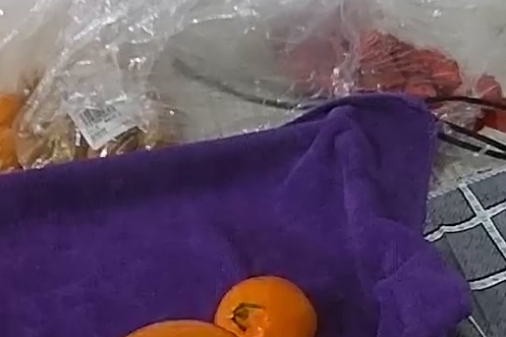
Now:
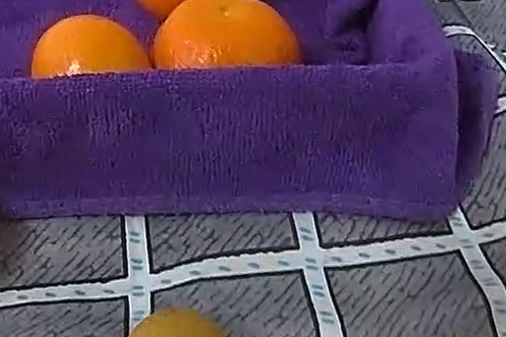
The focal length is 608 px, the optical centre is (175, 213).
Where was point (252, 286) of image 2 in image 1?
out of view
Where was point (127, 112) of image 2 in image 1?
out of view
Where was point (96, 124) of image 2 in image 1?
out of view
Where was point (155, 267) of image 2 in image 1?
out of view
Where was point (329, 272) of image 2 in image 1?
out of view
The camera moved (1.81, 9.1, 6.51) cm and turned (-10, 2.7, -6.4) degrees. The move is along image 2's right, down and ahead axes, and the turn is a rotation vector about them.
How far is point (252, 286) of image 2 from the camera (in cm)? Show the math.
Match in image 1: out of view, so can't triangulate
Depth ≈ 13.7 cm
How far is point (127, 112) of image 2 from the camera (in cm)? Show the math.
Match in image 1: out of view, so can't triangulate
Depth ≈ 13.5 cm
